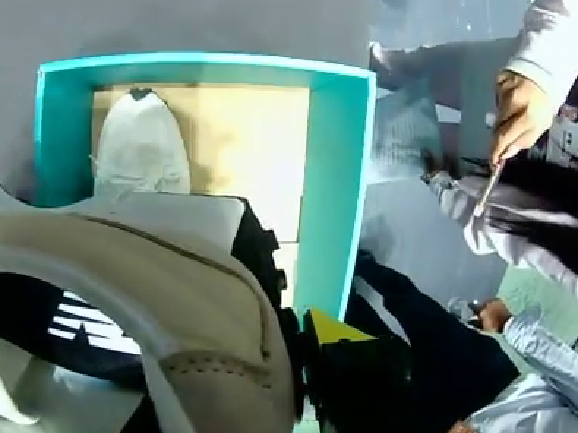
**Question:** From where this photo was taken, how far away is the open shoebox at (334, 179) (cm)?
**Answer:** 33.2 cm

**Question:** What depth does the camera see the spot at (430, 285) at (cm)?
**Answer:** 171.4 cm

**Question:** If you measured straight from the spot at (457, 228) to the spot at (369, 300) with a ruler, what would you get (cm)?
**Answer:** 71.8 cm

